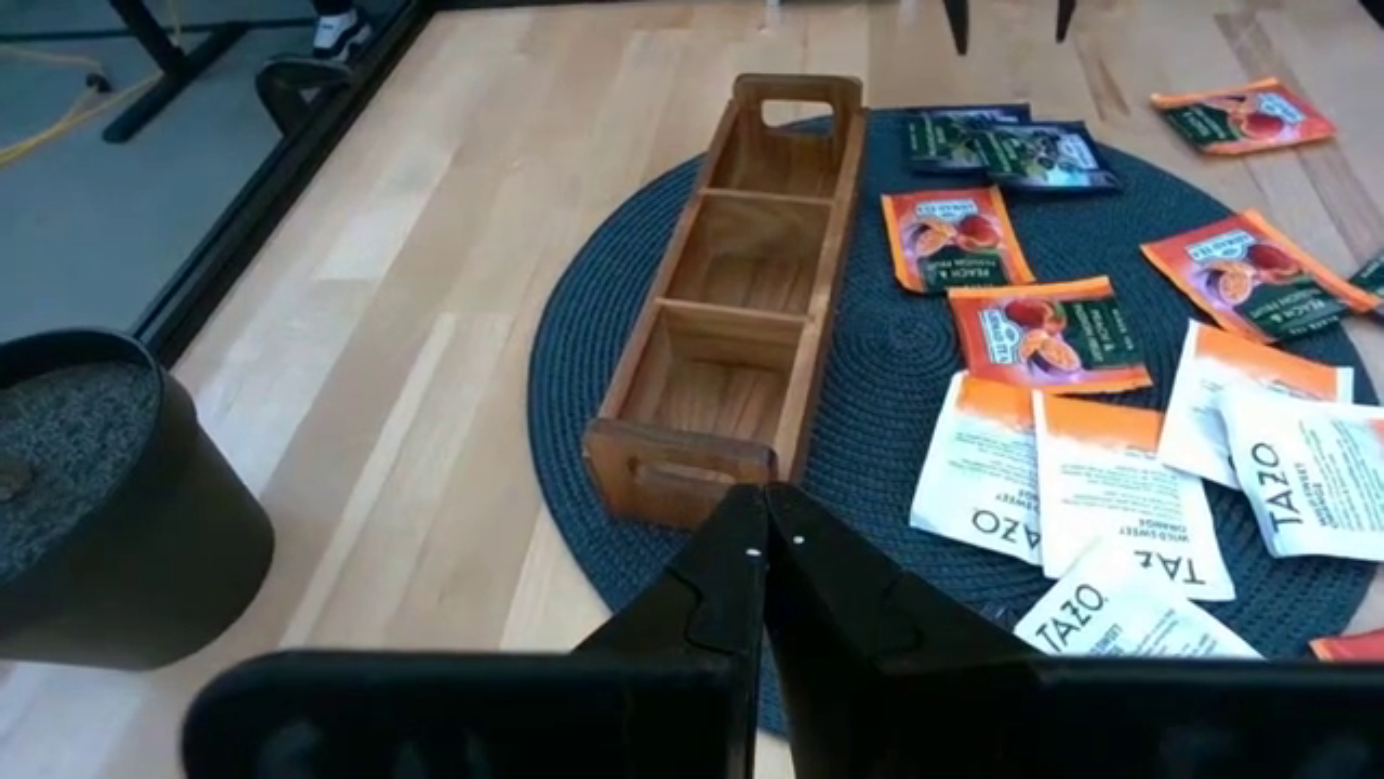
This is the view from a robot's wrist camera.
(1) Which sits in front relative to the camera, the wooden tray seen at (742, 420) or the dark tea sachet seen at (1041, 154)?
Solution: wooden tray
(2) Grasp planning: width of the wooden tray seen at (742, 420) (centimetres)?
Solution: 7.6
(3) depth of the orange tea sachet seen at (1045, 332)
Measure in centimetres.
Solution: 32.5
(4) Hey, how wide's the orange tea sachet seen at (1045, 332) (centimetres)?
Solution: 7.5
